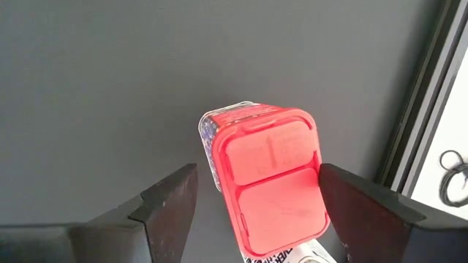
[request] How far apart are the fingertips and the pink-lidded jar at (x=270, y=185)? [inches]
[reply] 0.3
